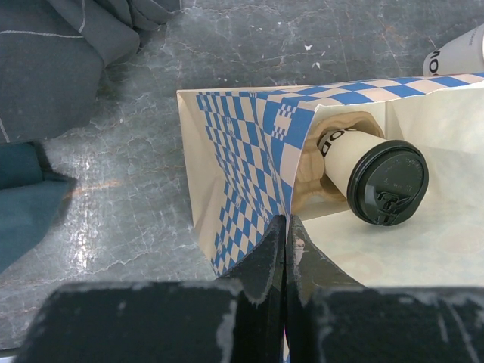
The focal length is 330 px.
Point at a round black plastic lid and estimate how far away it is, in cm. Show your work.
Position in the image: (388, 179)
Endpoints: (368, 221), (409, 143)
Span in pixels = sqrt((409 - 368)^2 + (221 - 143)^2) = 88 px
True span ≈ 8.2 cm
Depth = focal length * true span / span in pixels = 330 * 8.2 / 88 = 30.7 cm
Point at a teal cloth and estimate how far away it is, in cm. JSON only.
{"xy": [14, 193], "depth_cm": 25.6}
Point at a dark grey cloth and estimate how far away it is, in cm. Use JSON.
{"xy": [43, 44], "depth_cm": 22.6}
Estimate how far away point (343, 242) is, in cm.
31.6
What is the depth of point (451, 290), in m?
0.033
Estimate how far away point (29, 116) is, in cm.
23.2
